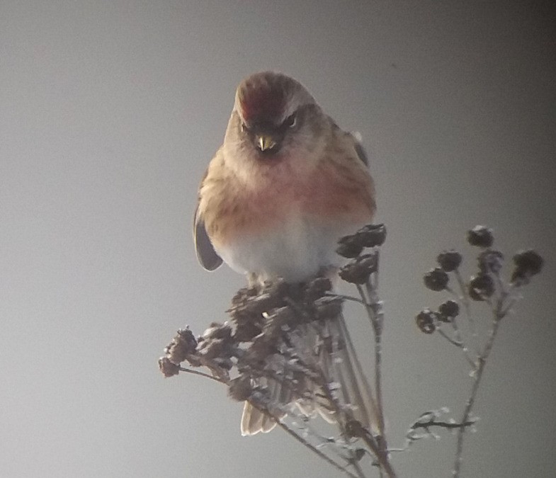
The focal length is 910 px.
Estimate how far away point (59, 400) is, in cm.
33.1
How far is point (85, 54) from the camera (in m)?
0.354
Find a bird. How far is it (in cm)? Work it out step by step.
Position in the image: (284, 204)
Opposite edges: (270, 71), (324, 416)
Apparent size = √((324 − 270)² + (416 − 71)²) = 349 px
Actual size ≈ 11.5 cm
Depth = focal length × actual size / apparent size = 910 × 11.5 / 349 = 30.0 cm
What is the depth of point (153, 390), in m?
0.328
